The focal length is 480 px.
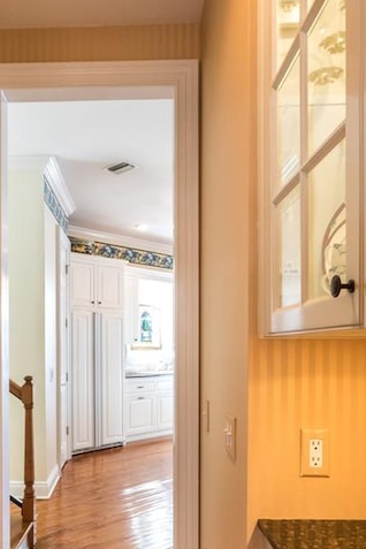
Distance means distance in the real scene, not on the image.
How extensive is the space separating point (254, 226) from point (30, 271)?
317 cm

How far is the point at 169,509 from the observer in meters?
3.76

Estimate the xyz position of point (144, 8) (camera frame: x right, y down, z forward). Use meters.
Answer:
(-0.18, -1.09, 2.16)

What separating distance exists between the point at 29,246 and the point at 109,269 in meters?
2.35

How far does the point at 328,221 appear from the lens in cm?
94

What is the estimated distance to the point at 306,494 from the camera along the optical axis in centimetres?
119

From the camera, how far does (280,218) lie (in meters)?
1.18

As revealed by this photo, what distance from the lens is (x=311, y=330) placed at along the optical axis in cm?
94

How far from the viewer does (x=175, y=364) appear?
2060mm

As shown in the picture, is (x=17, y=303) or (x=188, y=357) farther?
(x=17, y=303)

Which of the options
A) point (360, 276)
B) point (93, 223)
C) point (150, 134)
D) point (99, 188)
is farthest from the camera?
point (93, 223)

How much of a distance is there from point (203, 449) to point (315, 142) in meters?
1.36

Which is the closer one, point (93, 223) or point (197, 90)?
point (197, 90)

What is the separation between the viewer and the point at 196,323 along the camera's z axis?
6.79 ft

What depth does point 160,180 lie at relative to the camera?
15.1ft

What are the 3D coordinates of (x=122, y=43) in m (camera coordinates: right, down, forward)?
(-0.28, -0.99, 2.24)

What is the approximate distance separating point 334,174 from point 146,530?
10.4 feet

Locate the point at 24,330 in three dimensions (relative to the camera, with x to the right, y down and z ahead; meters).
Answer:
(-1.37, 0.49, 4.01)

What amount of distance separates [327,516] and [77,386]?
4.78 metres

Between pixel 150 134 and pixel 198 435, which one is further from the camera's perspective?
pixel 150 134

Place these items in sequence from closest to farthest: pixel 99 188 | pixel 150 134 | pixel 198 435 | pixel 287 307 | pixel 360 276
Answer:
pixel 360 276 < pixel 287 307 < pixel 198 435 < pixel 150 134 < pixel 99 188

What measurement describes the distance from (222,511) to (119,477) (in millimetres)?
3561

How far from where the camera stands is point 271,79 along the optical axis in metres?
1.24
